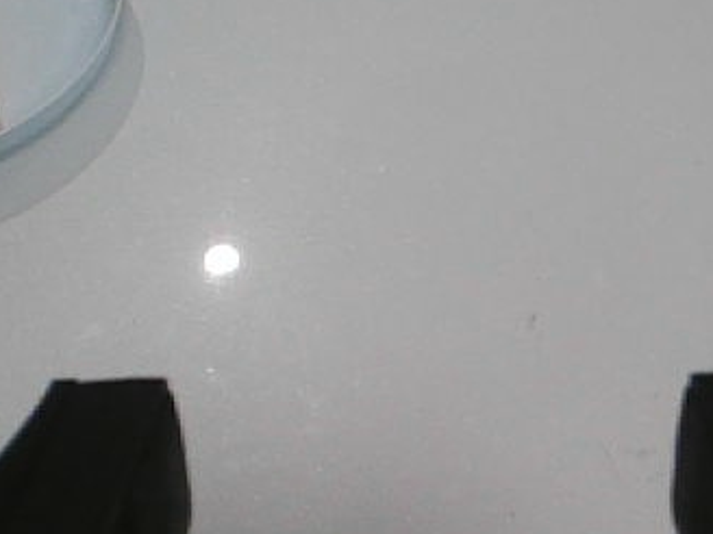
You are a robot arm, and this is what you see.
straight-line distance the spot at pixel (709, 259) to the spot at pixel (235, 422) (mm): 193
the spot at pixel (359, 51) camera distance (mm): 485
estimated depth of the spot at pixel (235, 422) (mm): 393
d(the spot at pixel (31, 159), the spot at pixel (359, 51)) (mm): 151
